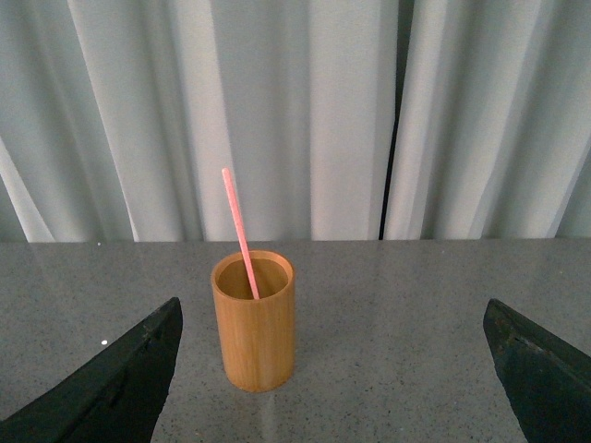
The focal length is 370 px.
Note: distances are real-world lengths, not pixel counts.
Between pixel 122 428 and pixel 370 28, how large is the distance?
51.2cm

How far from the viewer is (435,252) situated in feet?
2.022

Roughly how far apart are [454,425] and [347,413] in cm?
10.4

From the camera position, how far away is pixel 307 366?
0.416 metres

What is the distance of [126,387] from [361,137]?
523 millimetres

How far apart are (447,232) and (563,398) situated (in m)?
0.629

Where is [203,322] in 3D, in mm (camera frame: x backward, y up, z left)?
(-478, -126, 121)

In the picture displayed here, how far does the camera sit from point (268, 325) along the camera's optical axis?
13.42 inches

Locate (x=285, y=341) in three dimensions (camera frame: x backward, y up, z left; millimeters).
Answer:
(-369, -117, 11)

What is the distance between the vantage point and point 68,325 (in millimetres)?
474

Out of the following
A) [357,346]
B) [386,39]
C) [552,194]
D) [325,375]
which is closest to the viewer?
[325,375]

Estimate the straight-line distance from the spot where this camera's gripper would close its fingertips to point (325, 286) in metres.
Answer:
0.446

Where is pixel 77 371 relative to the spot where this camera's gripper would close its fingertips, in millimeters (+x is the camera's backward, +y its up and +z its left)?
(30, -6, 50)

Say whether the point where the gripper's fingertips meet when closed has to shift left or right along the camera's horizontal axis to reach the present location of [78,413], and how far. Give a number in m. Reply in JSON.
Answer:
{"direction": "left", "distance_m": 0.044}

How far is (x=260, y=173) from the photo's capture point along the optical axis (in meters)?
0.593

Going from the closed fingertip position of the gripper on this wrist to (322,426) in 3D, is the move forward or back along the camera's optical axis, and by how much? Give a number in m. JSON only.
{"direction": "forward", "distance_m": 0.256}

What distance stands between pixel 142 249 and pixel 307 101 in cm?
36.7

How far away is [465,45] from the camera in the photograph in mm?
520

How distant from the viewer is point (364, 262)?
59.1cm

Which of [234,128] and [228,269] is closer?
[228,269]

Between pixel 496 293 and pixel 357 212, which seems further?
pixel 357 212

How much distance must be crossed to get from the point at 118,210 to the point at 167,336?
65.3 centimetres

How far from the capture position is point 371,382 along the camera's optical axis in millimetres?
398

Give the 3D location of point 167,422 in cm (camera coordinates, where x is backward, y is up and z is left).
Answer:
(-36.1, -19.5, 12.7)

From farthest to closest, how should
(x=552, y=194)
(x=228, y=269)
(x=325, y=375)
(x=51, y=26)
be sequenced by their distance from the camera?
(x=552, y=194) > (x=51, y=26) > (x=325, y=375) > (x=228, y=269)

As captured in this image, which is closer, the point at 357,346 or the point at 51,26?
the point at 357,346

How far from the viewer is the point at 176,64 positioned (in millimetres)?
523
